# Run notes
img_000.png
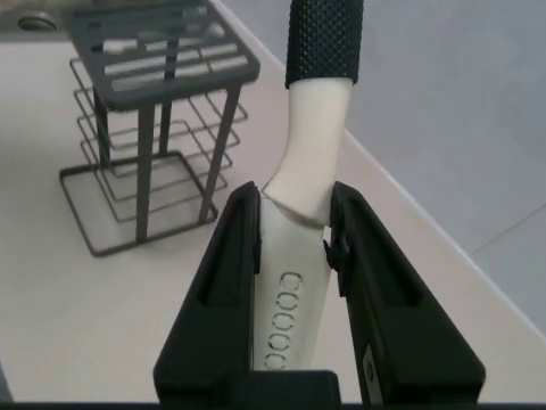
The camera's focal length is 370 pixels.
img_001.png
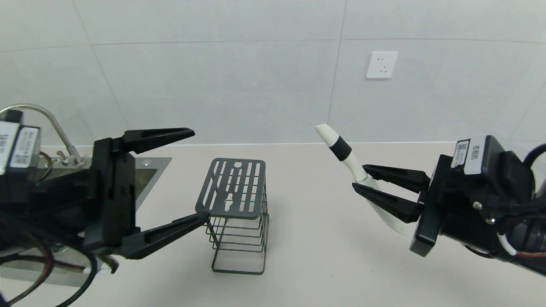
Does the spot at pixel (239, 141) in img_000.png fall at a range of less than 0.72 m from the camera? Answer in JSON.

{"value": true}

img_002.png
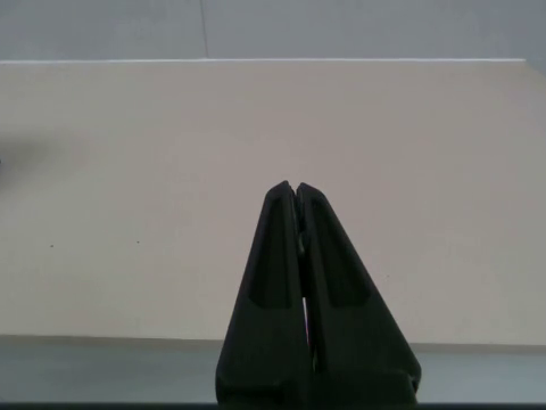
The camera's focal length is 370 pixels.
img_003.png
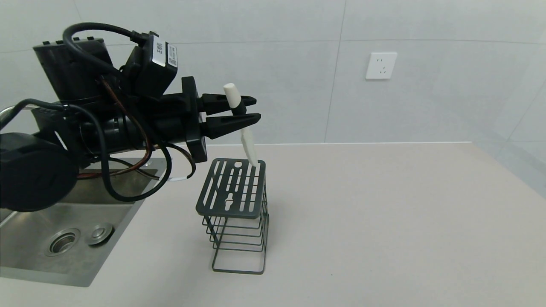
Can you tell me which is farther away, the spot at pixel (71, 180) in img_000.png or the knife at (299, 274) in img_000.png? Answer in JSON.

{"value": "spot at pixel (71, 180) in img_000.png"}

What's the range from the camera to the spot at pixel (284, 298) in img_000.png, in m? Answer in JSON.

{"value_m": 0.122}

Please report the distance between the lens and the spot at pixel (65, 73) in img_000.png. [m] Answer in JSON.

{"value_m": 0.512}

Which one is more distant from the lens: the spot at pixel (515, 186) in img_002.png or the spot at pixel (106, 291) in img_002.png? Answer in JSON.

{"value": "spot at pixel (515, 186) in img_002.png"}

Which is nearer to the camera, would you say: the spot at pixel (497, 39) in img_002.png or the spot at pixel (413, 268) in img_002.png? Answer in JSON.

{"value": "spot at pixel (413, 268) in img_002.png"}

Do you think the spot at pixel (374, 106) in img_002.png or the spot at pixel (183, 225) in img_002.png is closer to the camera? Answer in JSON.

{"value": "spot at pixel (183, 225) in img_002.png"}

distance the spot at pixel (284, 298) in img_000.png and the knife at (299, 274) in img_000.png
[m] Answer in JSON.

{"value_m": 0.010}

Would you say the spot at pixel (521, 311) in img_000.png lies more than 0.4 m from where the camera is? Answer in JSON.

{"value": true}

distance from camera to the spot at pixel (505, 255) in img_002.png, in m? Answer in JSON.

{"value_m": 0.362}

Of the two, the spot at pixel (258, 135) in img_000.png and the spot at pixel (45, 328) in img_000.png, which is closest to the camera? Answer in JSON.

{"value": "spot at pixel (45, 328) in img_000.png"}

